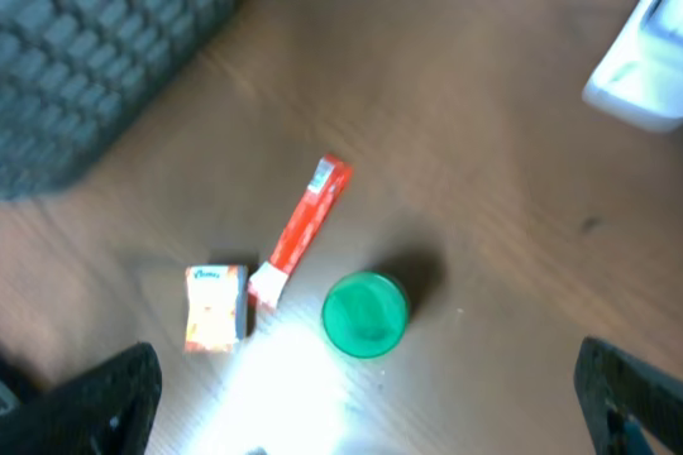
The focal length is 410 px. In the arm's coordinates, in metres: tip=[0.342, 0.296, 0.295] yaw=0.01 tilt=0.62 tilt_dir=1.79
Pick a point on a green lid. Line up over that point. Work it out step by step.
Green lid: at (366, 310)
Where the gripper would land: (403, 323)
Gap right in the image: about -0.028 m
Gap up in the image: about 0.009 m
Image right, in the arm's axes = (cos(yaw), sin(yaw)) = (cos(0.01), sin(0.01)) = (1.000, 0.010)
Image up, in the arm's axes = (-sin(yaw), cos(yaw)) = (-0.010, 1.000)
Move = gap right * image right + gap up * image up = -0.028 * (1.000, 0.010) + 0.009 * (-0.010, 1.000) = (-0.028, 0.009) m
Target = tip + move = (0.342, 0.296) + (-0.028, 0.009) = (0.314, 0.305) m
Length of the move = sqrt((-0.028)^2 + 0.009^2) = 0.029 m
Lined up before moving (within 0.02 m)? 0.029 >= 0.02, so no
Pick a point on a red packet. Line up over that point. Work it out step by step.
Red packet: at (332, 175)
Where the gripper would land: (403, 323)
Gap right in the image: about -0.072 m
Gap up in the image: about 0.139 m
Image right, in the arm's axes = (cos(yaw), sin(yaw)) = (cos(0.01), sin(0.01)) = (1.000, 0.010)
Image up, in the arm's axes = (-sin(yaw), cos(yaw)) = (-0.010, 1.000)
Move = gap right * image right + gap up * image up = -0.072 * (1.000, 0.010) + 0.139 * (-0.010, 1.000) = (-0.073, 0.138) m
Target = tip + move = (0.342, 0.296) + (-0.073, 0.138) = (0.269, 0.434) m
Length of the move = sqrt((-0.073)^2 + 0.138^2) = 0.156 m
Lined up before moving (within 0.02 m)? 0.156 >= 0.02, so no
